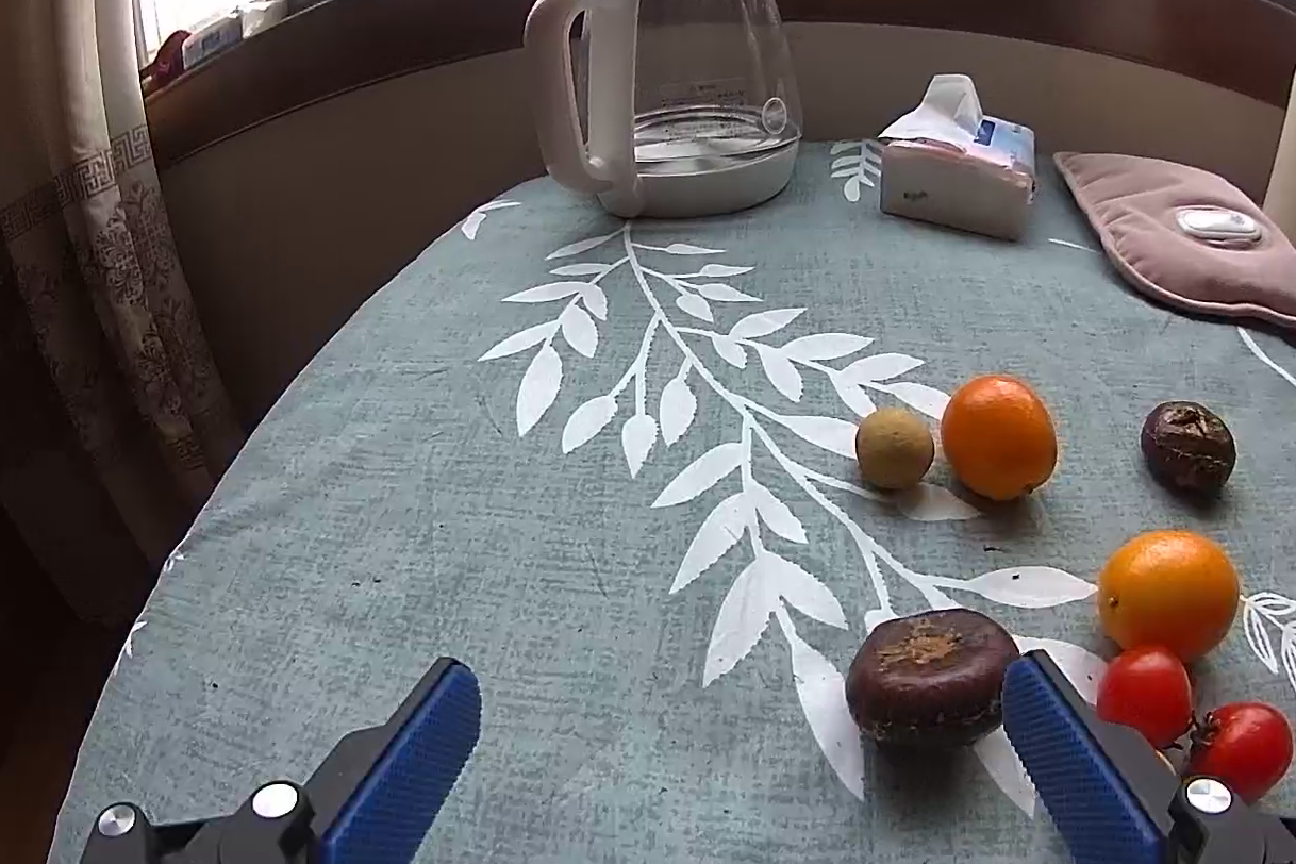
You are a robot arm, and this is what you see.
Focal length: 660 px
I'd like to know which is nearer the camera: the wrinkled dark fruit near (1189, 448) or the orange near (1167, 594). Answer: orange
Which one is less deep in the scene, the tablecloth near (534, 581) or the flattened dark purple-brown fruit near (931, 677)? Answer: flattened dark purple-brown fruit
Please give distance of the small yellow-brown fruit near (894, 448) from the orange near (1167, 594). Report lengths in mm. Answer: 95
Depth of the small yellow-brown fruit near (894, 448) from the viewer in mm? Answer: 202
Do you know how wide the small yellow-brown fruit near (894, 448) is in mm? Answer: 27
